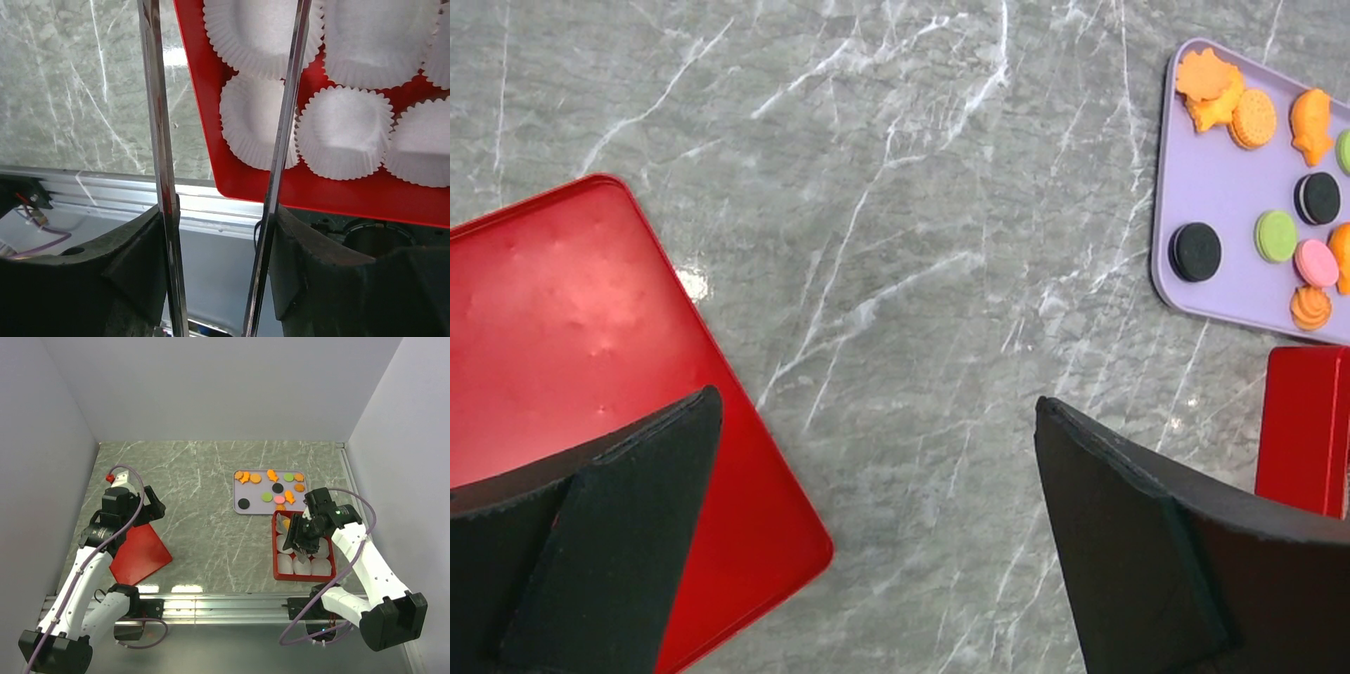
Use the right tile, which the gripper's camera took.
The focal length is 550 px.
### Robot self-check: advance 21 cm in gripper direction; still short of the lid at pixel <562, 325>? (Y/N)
N

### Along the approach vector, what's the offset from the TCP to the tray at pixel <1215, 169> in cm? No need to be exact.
around 32 cm

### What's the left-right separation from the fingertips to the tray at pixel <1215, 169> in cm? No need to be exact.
26 cm right

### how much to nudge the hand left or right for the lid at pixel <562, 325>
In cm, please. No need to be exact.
17 cm left

